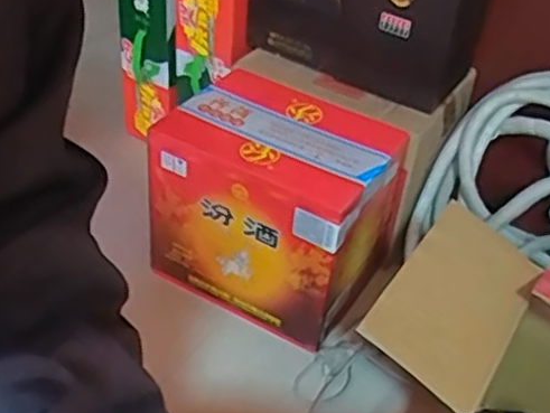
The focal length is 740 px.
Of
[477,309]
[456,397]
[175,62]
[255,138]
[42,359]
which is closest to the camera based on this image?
[42,359]

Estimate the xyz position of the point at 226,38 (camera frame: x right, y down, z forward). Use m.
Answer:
(-0.082, -0.288, 1.284)

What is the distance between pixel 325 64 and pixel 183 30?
26.4 centimetres

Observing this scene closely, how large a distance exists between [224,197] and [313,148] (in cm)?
14.7

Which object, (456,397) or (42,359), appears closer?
(42,359)

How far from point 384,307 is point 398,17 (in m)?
0.53

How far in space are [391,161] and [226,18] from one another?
397 millimetres

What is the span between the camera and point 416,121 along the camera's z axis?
3.897ft

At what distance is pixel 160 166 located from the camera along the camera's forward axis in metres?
1.11

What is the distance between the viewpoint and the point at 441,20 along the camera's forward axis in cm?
110.7

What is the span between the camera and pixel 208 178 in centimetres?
107.1

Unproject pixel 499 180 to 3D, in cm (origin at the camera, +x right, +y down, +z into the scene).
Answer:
(39.9, -4.5, 131.1)

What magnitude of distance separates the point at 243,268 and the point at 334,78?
355 millimetres

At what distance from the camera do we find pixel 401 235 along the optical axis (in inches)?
50.78

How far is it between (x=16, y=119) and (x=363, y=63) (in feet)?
3.03

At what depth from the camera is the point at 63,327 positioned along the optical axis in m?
0.33

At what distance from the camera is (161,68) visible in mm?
1385

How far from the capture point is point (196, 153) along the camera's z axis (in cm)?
106.3

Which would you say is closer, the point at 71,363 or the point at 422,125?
the point at 71,363

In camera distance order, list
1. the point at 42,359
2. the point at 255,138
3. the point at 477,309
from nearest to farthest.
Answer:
the point at 42,359, the point at 477,309, the point at 255,138

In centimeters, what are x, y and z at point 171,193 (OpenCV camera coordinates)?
(-15.7, -2.0, 113.2)

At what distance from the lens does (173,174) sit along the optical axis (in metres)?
1.11
